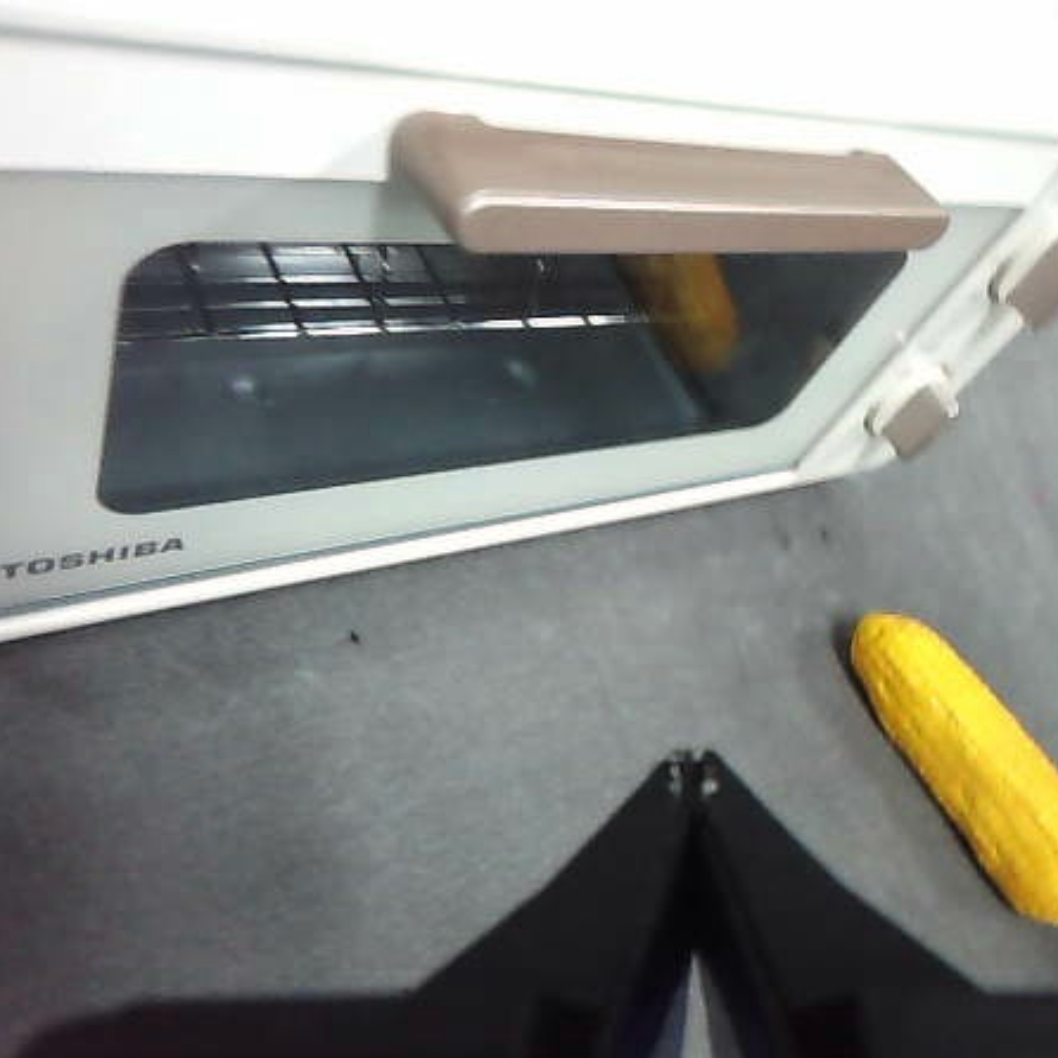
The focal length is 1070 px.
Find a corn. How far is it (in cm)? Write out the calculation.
Pixel: (980, 765)
Edge pixels: (936, 801), (1023, 728)
Size in the image = sqrt((1023 - 936)**2 + (801 - 728)**2) = 114 px
True size ~ 4.4 cm
Depth = focal length * true size / size in the image = 1070 * 4.4 / 114 = 41.3 cm
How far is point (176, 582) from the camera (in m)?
0.29
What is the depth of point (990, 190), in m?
0.32
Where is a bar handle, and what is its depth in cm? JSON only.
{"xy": [670, 193], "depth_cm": 21.3}
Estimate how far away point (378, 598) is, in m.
0.36
